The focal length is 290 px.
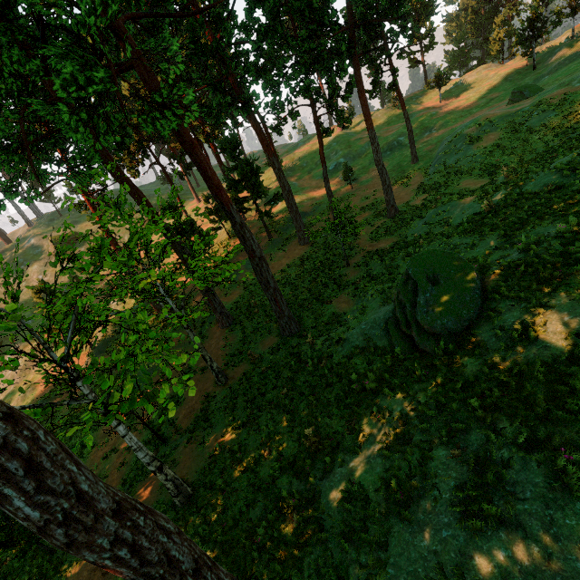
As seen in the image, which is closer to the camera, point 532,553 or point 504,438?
point 532,553

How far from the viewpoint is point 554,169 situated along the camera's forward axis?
14.6 metres

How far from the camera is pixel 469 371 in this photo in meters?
8.27

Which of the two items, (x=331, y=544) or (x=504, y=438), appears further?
(x=331, y=544)

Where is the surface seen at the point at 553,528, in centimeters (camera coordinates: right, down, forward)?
(415, 376, 457)

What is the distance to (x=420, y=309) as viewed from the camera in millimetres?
10266

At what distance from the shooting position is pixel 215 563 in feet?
19.5

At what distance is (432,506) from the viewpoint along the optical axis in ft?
20.2

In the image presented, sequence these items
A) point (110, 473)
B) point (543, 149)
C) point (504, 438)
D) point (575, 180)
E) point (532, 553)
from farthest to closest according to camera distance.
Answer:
point (543, 149) → point (110, 473) → point (575, 180) → point (504, 438) → point (532, 553)

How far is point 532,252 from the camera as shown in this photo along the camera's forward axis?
970 centimetres

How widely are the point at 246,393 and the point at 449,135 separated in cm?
3695

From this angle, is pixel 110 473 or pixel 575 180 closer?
pixel 575 180

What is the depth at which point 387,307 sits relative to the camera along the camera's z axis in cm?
1334

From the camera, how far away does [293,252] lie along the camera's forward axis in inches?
1159

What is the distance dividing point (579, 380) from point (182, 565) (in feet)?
27.9

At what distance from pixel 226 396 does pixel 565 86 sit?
130 feet

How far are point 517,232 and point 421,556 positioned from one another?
1242 centimetres

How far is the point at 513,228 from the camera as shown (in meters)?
12.8

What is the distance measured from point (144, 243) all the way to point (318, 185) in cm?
3551

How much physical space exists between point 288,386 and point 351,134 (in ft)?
177

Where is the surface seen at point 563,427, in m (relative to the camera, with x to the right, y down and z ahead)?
(5.30, 2.66, 5.62)

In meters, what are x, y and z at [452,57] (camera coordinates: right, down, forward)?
(35.37, -50.55, 63.06)

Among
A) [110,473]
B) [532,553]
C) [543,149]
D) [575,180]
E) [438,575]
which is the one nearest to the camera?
[532,553]
